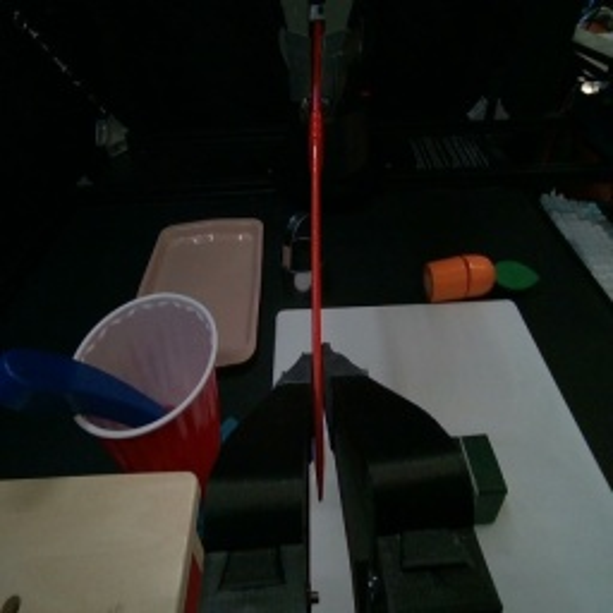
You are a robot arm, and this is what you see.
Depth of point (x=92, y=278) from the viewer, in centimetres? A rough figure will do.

47cm

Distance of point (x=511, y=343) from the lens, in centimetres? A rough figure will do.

37cm

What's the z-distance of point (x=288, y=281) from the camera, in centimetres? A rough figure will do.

44cm

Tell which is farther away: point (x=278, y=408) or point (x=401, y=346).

point (x=401, y=346)

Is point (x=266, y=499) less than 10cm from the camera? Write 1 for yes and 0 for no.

1

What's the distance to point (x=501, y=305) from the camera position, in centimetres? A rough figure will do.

40cm

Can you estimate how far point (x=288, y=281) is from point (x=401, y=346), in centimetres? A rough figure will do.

15cm

